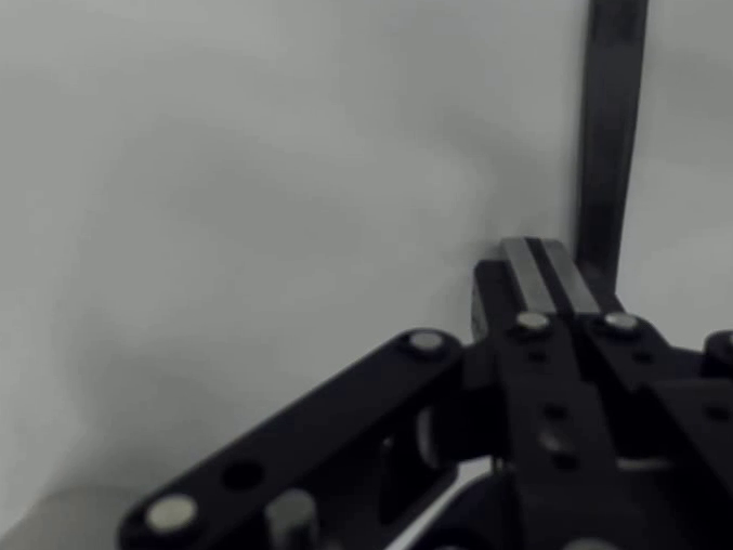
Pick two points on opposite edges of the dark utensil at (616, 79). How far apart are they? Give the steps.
True size ≈ 1.2 cm
Edges: (582, 77), (640, 82)
Apparent size = √((640 − 582)² + (82 − 77)²) = 58 px
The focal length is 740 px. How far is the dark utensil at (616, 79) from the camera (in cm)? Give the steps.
Distance from the camera = focal length × true size ÷ apparent size = 740 × 1.2 ÷ 58 = 15.3 cm
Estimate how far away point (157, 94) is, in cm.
16.3
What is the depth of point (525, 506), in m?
0.077
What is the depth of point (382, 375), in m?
0.112
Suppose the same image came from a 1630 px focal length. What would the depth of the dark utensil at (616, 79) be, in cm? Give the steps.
Distance from the camera = focal length × true size ÷ apparent size = 1630 × 1.2 ÷ 58 = 33.7 cm
